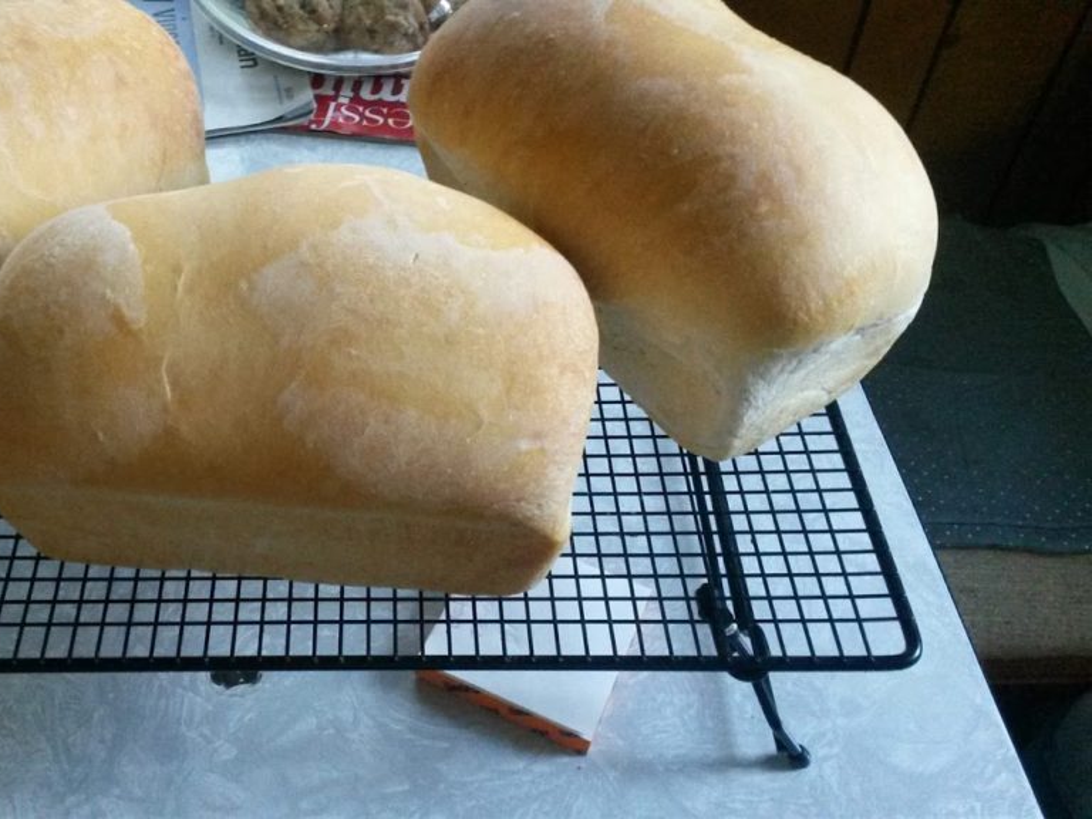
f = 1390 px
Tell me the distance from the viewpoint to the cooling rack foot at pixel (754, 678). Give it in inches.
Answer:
21.2 in
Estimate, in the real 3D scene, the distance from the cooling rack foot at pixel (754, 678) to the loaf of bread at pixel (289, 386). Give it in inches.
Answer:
9.0 in
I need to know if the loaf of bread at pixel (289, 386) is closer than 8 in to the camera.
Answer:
No
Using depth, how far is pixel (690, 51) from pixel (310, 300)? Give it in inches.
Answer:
6.8 in
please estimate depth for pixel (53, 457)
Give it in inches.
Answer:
18.0 in
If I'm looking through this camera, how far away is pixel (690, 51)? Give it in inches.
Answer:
19.7 in
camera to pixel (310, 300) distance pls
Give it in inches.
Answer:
17.9 in
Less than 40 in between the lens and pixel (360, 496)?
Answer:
Yes
